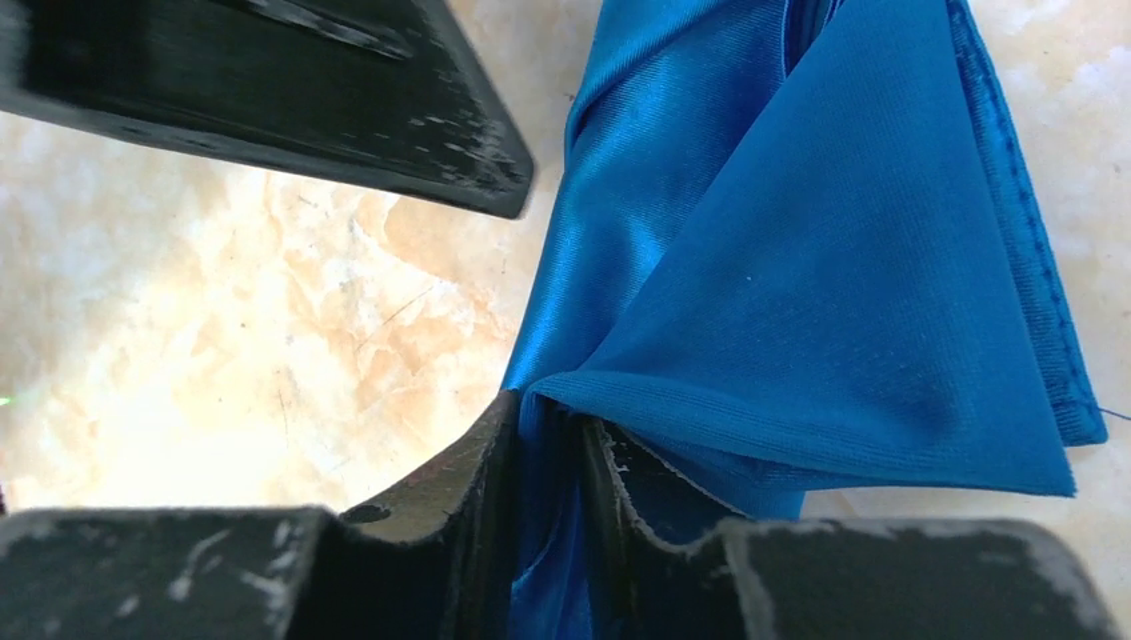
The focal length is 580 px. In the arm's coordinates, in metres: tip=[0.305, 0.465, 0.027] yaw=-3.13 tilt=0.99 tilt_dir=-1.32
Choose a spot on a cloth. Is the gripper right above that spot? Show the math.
Cloth: at (799, 310)
Spot straight below the gripper: (563, 401)
Offset right in the image ≈ 0.060 m
Offset up in the image ≈ 0.021 m
Image right, in the arm's axes = (cos(yaw), sin(yaw)) = (cos(-3.13), sin(-3.13)) = (-1.000, -0.012)
Image up, in the arm's axes = (-sin(yaw), cos(yaw)) = (0.012, -1.000)
Move = offset right × image right + offset up × image up = 0.060 × (-1.000, -0.012) + 0.021 × (0.012, -1.000) = (-0.060, -0.022) m
Goal = tip + move = (0.305, 0.465) + (-0.060, -0.022) = (0.245, 0.443) m
Distance to move = √((-0.060)² + (-0.022)²) = 0.064 m
Lined up (within 0.02 m)? 0.064 ≥ 0.02, so no
